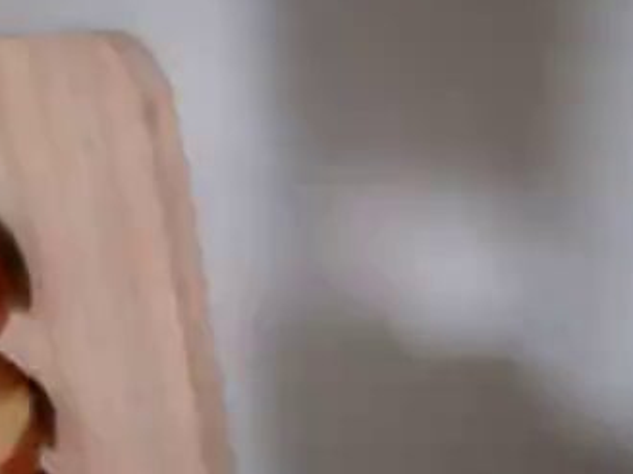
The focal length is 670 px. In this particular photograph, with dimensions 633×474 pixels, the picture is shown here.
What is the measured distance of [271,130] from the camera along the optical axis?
0.10 meters

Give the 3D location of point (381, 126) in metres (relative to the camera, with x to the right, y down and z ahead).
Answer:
(0.009, -0.015, 0.090)

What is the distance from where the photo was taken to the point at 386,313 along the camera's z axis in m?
0.10

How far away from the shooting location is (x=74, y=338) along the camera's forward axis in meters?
0.14

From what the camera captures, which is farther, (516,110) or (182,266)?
(182,266)

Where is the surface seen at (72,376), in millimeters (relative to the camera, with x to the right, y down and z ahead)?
(-54, 31, 146)

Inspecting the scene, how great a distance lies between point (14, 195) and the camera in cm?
13.7

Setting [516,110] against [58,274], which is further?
[58,274]

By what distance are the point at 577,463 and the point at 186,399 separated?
2.67 inches

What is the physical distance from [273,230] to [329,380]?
1.05 inches

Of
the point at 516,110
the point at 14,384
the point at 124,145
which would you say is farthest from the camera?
the point at 14,384

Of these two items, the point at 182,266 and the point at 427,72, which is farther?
the point at 182,266

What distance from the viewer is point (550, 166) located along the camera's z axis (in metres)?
0.08

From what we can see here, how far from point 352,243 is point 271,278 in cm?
1.9

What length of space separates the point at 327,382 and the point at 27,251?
7.3 centimetres

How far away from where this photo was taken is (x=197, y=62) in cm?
10.4

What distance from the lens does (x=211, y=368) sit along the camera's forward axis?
4.89 inches

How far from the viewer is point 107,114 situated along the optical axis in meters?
0.11

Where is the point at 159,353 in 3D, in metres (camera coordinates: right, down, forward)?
(-0.030, 0.022, 0.124)

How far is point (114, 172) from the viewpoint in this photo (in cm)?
11.5

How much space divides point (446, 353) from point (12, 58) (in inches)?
3.69

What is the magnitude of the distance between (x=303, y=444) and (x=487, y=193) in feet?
0.20

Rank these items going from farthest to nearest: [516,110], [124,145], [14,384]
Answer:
[14,384]
[124,145]
[516,110]
